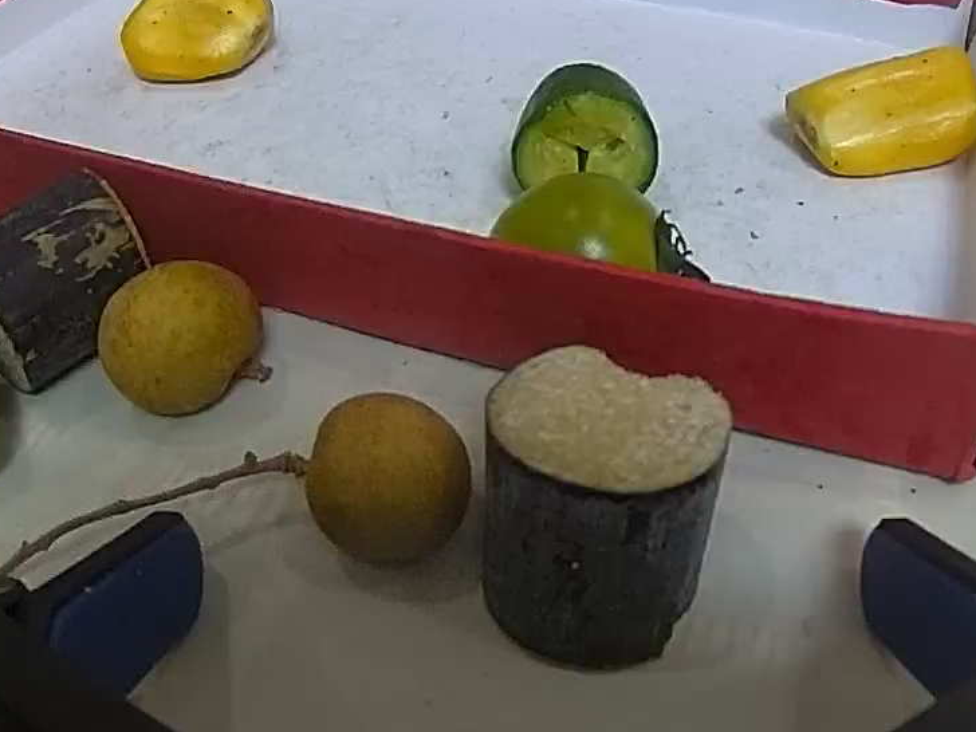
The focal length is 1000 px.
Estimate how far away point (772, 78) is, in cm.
28.4
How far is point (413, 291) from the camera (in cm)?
18.1
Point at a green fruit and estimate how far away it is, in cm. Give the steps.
Pixel: (574, 213)
Edge pixels: (514, 200), (655, 228)
Size in the image = √((655 − 514)² + (228 − 200)²) = 144 px
Physical size ≈ 2.7 cm
Distance = focal length × physical size / size in the image = 1000 × 2.7 / 144 = 18.8 cm
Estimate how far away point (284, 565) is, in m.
0.15
